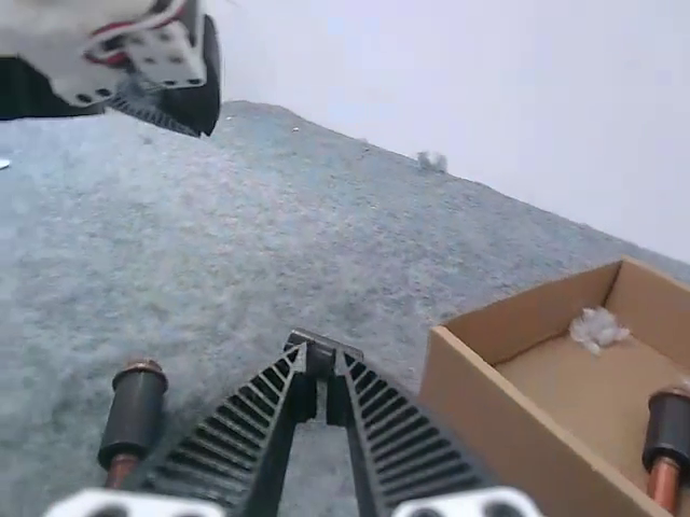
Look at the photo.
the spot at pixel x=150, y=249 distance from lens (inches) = 12
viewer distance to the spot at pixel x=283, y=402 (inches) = 4
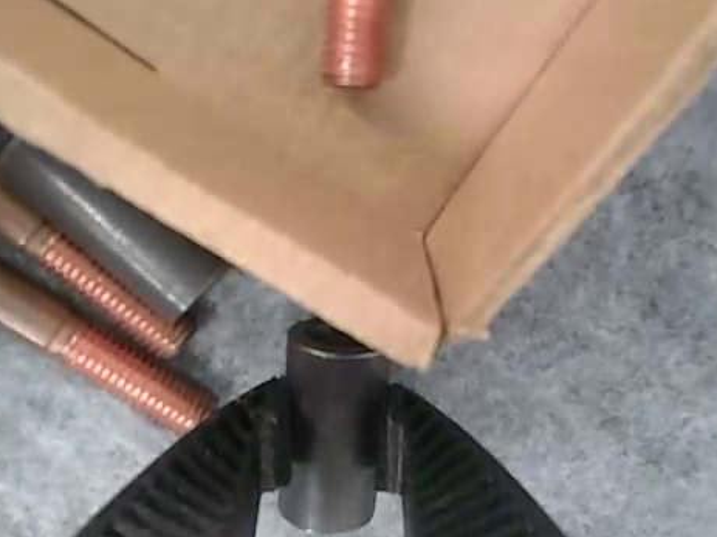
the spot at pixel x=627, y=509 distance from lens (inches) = 6
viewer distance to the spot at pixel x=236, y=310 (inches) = 5
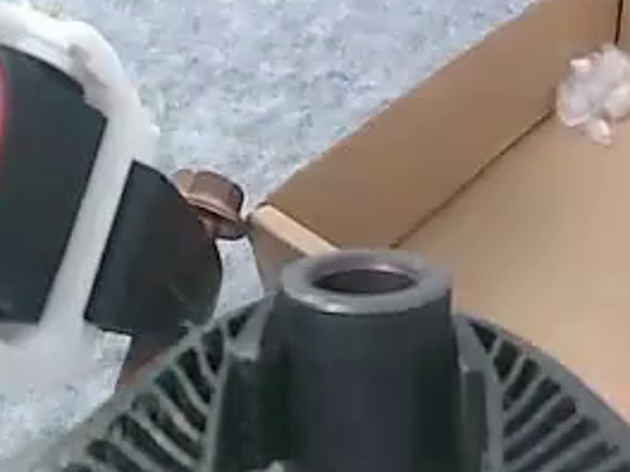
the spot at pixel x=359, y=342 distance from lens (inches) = 5
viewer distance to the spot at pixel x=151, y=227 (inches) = 6
